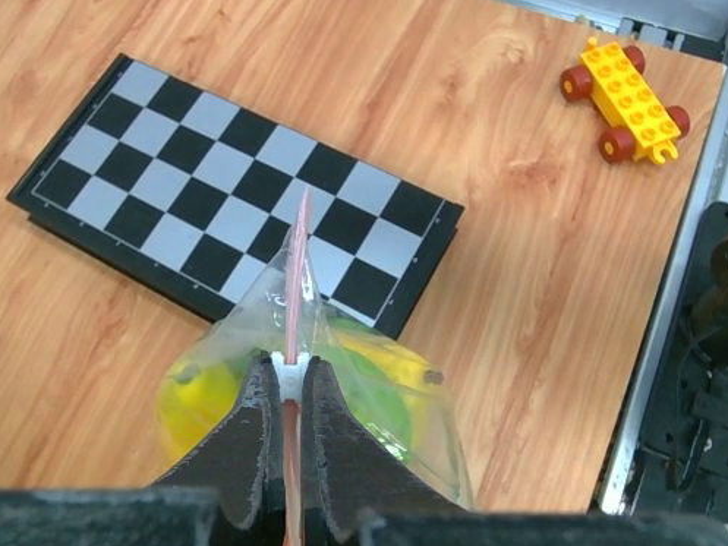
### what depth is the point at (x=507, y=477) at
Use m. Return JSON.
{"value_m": 0.435}

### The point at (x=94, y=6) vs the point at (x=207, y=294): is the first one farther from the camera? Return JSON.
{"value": true}

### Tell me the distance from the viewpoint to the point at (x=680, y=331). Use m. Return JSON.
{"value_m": 0.467}

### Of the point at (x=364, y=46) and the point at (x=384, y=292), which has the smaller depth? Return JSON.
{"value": "point at (x=384, y=292)"}

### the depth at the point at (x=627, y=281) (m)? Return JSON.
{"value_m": 0.490}

